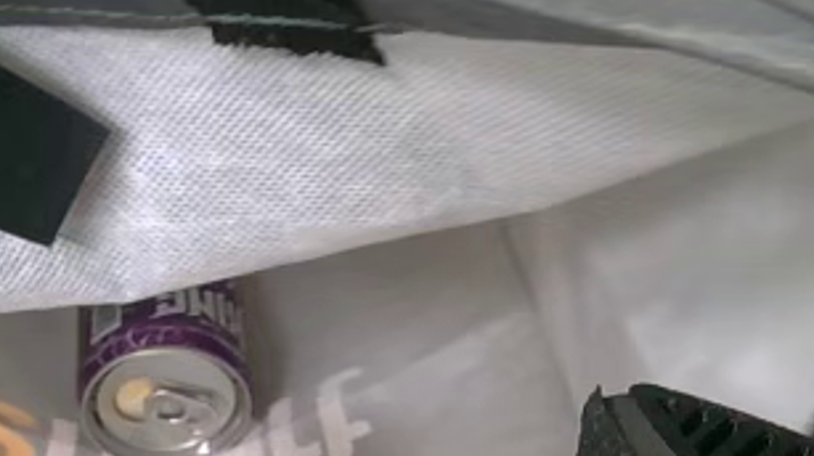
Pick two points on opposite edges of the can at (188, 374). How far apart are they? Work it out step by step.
True size ≈ 5.3 cm
Edge pixels: (81, 387), (247, 368)
Size in the image = sqrt((247 - 81)^2 + (387 - 368)^2) = 167 px
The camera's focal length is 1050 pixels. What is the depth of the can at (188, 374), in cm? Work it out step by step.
Distance from the camera = focal length * true size / size in the image = 1050 * 5.3 / 167 = 33.3 cm
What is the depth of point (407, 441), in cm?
31.7
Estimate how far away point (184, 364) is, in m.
0.33
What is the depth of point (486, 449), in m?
0.29
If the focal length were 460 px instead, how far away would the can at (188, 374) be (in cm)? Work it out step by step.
Distance from the camera = focal length * true size / size in the image = 460 * 5.3 / 167 = 14.6 cm
